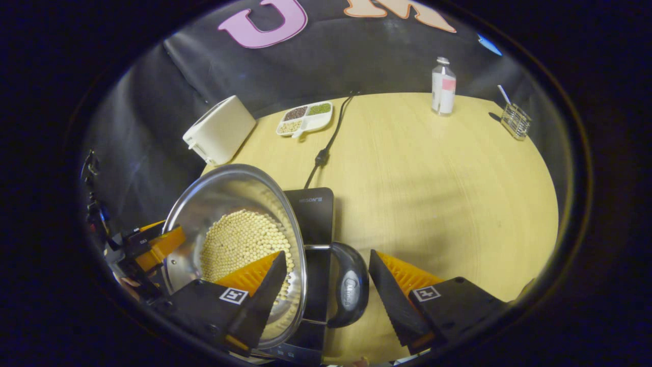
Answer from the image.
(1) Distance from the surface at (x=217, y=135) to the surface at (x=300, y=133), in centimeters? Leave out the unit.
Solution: 22.7
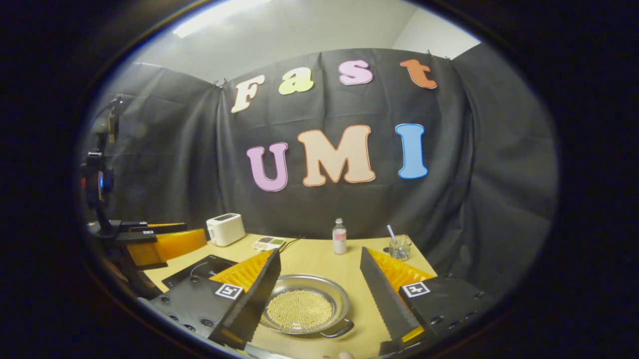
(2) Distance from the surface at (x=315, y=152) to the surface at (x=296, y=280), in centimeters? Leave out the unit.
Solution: 67.7
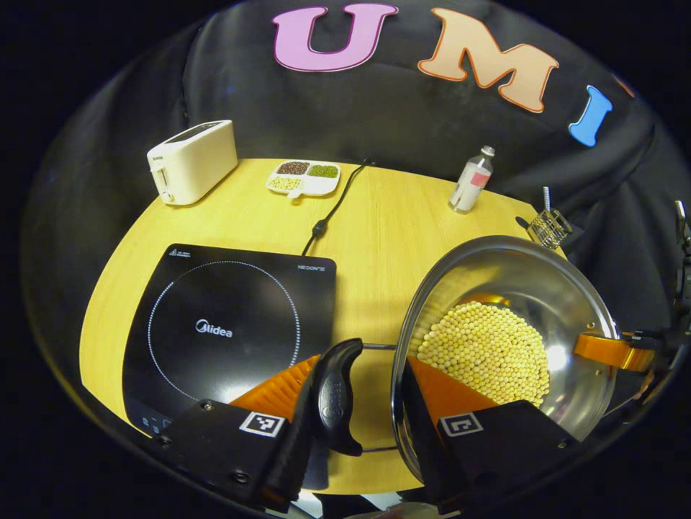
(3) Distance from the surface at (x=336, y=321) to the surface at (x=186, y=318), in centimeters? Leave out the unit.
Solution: 19.2
